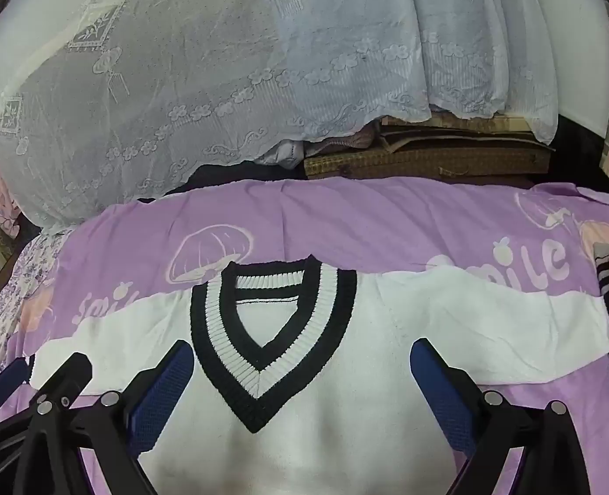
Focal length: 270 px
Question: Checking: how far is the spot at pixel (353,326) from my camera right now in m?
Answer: 0.276 m

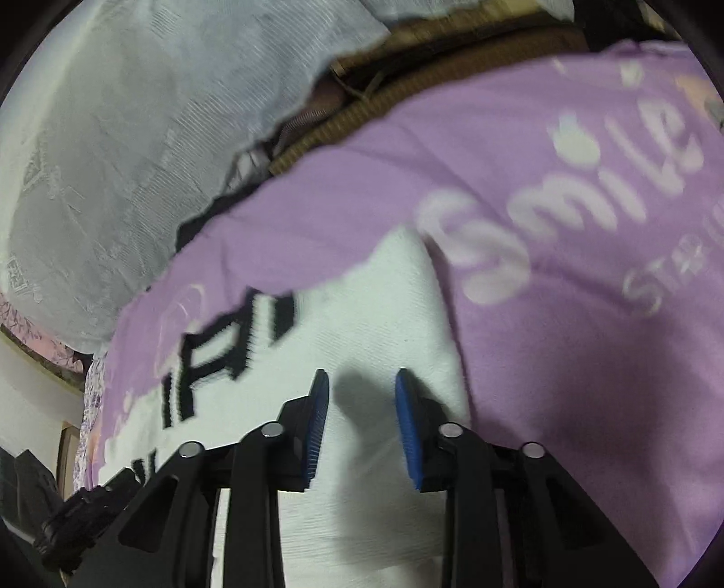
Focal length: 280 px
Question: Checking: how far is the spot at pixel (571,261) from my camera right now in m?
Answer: 0.094 m

